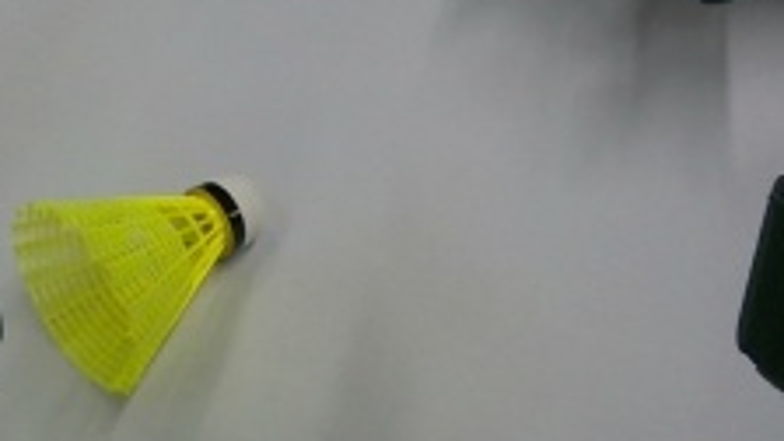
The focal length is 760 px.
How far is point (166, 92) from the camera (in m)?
0.324
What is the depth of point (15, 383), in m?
0.243
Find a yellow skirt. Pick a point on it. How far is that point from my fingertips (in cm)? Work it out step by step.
Where the fingertips would meet: pixel (362, 222), depth ≈ 11.4 cm
Yellow skirt: pixel (120, 271), depth ≈ 21.5 cm
Forward = object depth − fingertip depth = 21.5 − 11.4 = 10.1 cm
Right of the fingertips ≈ -6.0 cm
Down from the fingertips ≈ 2.1 cm
Straight-line distance = √(forward² + right² + down²) = √(10.1² + (-6.0)² + 2.1²) = 11.9 cm
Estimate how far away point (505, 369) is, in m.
0.246
